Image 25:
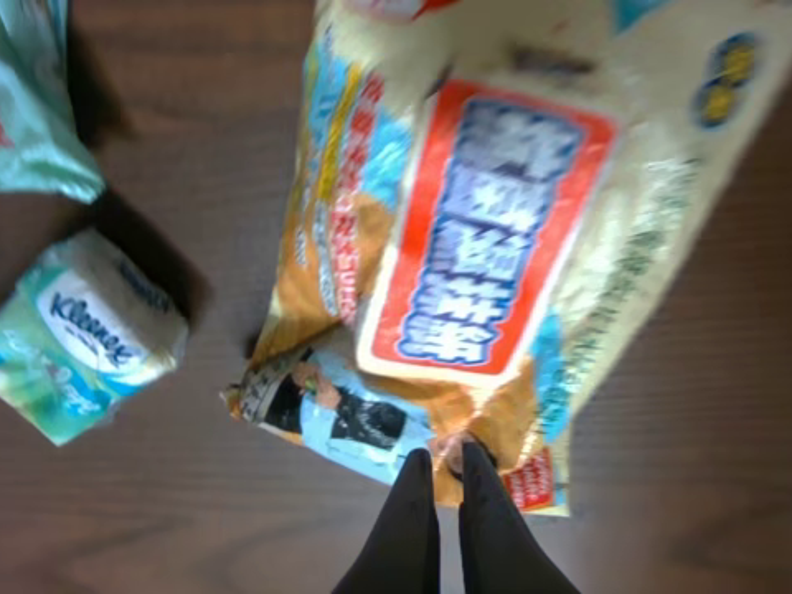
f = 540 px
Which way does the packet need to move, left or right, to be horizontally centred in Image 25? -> Right.
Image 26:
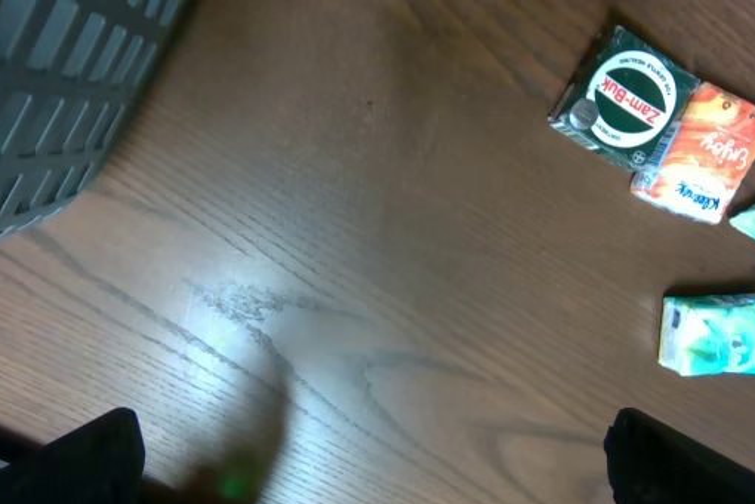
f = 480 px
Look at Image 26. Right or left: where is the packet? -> Right.
